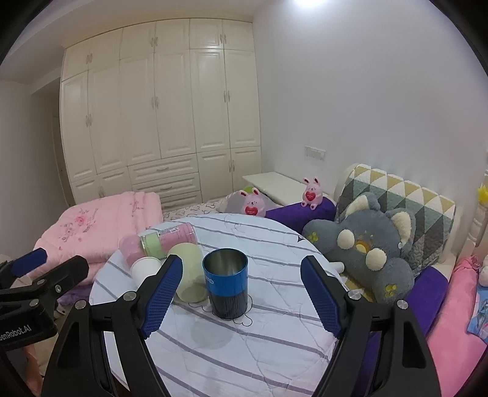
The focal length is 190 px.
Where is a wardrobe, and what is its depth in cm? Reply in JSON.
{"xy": [159, 116], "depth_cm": 167.7}
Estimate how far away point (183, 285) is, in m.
0.290
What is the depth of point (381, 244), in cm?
59.6
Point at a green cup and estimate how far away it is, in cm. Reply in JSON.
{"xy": [189, 274], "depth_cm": 30.4}
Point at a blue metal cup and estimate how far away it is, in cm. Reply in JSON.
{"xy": [226, 284], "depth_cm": 24.3}
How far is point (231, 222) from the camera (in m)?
0.580
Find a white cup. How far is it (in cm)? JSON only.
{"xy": [143, 269], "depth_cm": 31.0}
